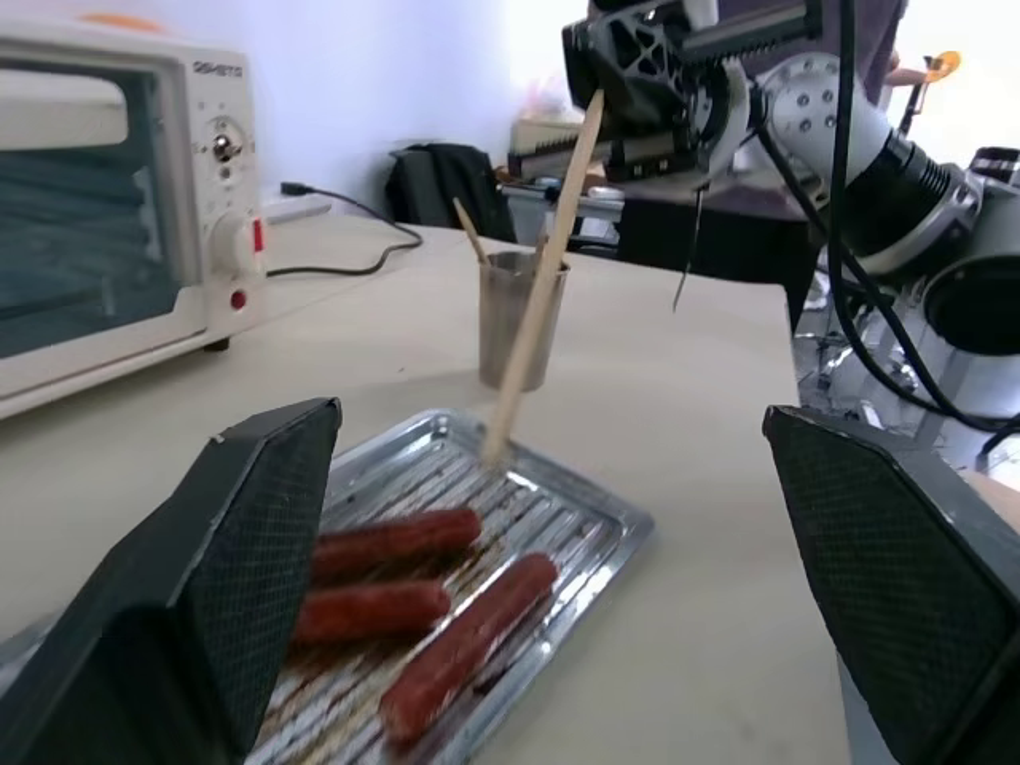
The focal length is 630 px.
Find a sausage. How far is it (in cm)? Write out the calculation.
Position in the image: (440, 670)
Edges: (447, 628), (485, 662)
Size in pixels = sqrt((485 - 447)^2 + (662 - 628)^2) = 51 px
Actual size ≈ 1.7 cm
Depth = focal length * actual size / size in pixels = 630 * 1.7 / 51 = 21.0 cm
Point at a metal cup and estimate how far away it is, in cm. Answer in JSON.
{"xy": [507, 274], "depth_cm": 41.6}
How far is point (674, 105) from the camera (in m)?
0.244
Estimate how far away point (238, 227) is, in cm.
39.6
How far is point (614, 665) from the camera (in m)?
0.225
